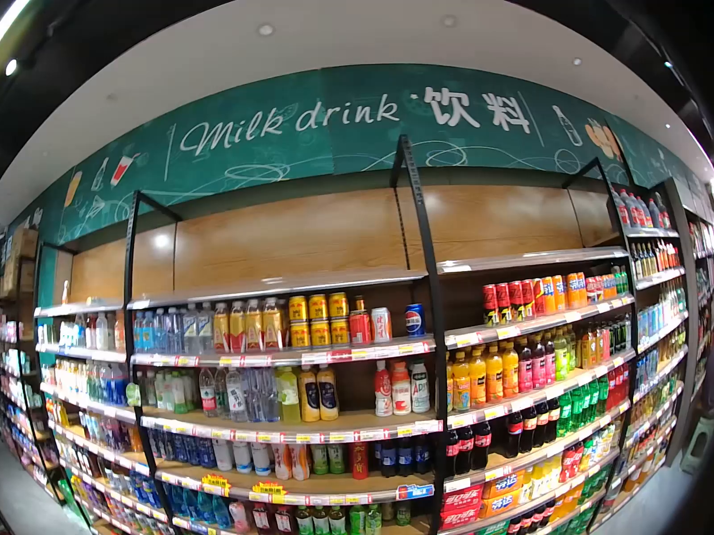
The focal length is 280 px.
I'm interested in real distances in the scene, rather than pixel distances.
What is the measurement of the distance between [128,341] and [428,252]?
1196 mm

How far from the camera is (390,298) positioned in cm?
107.1

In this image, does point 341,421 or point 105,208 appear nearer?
point 341,421

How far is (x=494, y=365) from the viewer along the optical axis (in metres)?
0.829

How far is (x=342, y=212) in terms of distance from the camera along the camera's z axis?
1.349 m

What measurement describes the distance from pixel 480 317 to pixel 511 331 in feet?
0.412

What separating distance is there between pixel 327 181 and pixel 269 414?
107.4 centimetres

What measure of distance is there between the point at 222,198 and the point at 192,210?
20.3 cm

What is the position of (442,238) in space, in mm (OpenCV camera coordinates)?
(413, -141, 1284)

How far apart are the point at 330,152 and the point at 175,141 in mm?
954

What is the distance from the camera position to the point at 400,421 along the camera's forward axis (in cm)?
79.9

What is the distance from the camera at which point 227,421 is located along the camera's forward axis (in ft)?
2.748

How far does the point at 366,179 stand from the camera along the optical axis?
132.5 centimetres

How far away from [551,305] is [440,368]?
512mm

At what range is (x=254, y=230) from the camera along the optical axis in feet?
4.255

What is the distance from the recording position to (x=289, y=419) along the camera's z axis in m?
0.863

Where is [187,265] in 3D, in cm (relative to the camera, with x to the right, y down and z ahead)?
(-87.5, -2.0, 123.7)

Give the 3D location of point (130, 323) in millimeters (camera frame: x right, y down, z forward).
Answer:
(-919, 221, 820)

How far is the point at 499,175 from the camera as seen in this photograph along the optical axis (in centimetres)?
140.0
